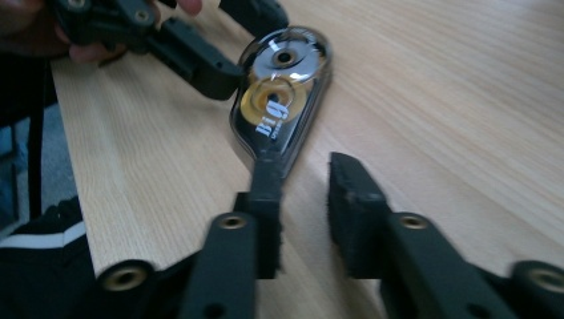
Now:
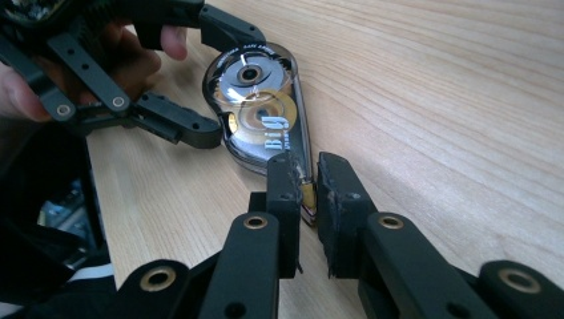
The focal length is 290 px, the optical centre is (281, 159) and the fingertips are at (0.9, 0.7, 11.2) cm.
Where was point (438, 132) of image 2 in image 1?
[462, 152]
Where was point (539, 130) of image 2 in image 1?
[550, 168]
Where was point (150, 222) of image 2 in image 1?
[141, 192]
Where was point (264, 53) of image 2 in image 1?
[306, 41]
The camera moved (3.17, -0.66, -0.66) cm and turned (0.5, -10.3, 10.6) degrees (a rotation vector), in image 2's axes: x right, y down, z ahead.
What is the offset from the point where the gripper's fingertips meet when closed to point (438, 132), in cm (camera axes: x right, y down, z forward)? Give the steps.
Match in image 1: (462, 152)
Lens distortion: small
Without the rotation = (462, 152) rotated by (-0.5, 10.3, -10.6) degrees = (539, 110)
Shift in x = 539 - 438 = 101 px
Pixels from centre = 539 - 281 = 258 px
Depth = (focal length · move right - pixels from centre · move ahead) / shift = (290 · 3.17 - 258 · (-0.66)) / 101 = (919.3 - (-170.28)) / 101 = 1089.58 / 101 = 10.8 cm
Right of the camera = (x - centre x) · depth / focal length = (438 - 281) · 10.8 / 290 = 5.8 cm
Down from the camera = (y - centre y) · depth / focal length = (132 - 159) · 10.8 / 290 = -1.0 cm
From the fingertips = (right, down, depth) - fingertips = (5.8, -1.0, 10.8) - (0.9, 0.7, 11.2) = (4.9, -1.7, -0.4) cm
Between the fingers? maybe
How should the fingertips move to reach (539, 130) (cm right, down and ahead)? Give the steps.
Match in image 1: (550, 168)
Lens distortion: small
Without the rotation = (550, 168) rotated by (-0.5, 10.3, -10.6) degrees = (664, 107)
Shift in x = 664 - 539 = 125 px
Pixels from centre = 664 - 281 = 383 px
Depth = (focal length · move right - pixels from centre · move ahead) / shift = (290 · 3.17 - 383 · (-0.66)) / 125 = (919.3 - (-252.78)) / 125 = 1172.08 / 125 = 9.4 cm
Right of the camera = (x - centre x) · depth / focal length = (539 - 281) · 9.4 / 290 = 8.4 cm
Down from the camera = (y - centre y) · depth / focal length = (130 - 159) · 9.4 / 290 = -0.9 cm
From the fingertips = (right, down, depth) - fingertips = (8.4, -0.9, 9.4) - (0.9, 0.7, 11.2) = (7.5, -1.6, -1.8) cm
Between the fingers? no
